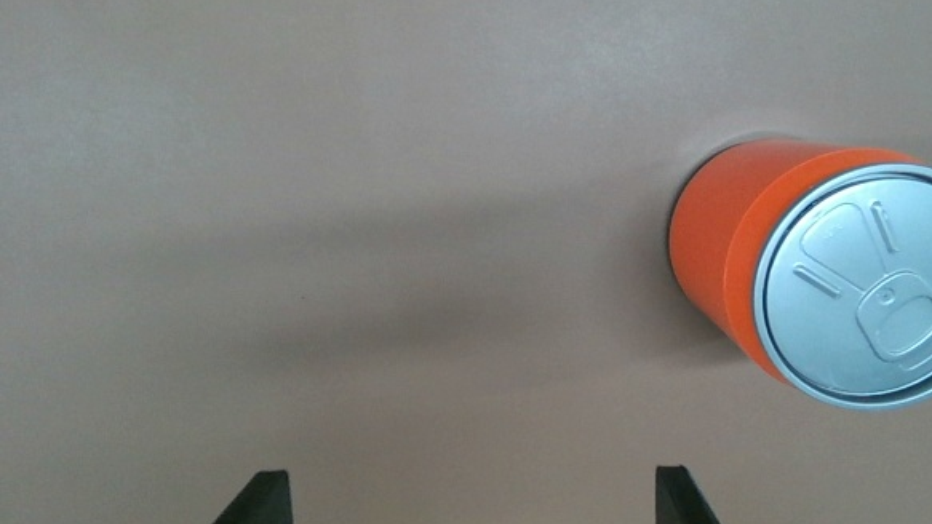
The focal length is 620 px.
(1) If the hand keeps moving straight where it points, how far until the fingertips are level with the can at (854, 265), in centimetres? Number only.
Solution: 23.0
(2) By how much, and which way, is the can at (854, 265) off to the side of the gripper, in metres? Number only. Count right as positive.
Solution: +0.229
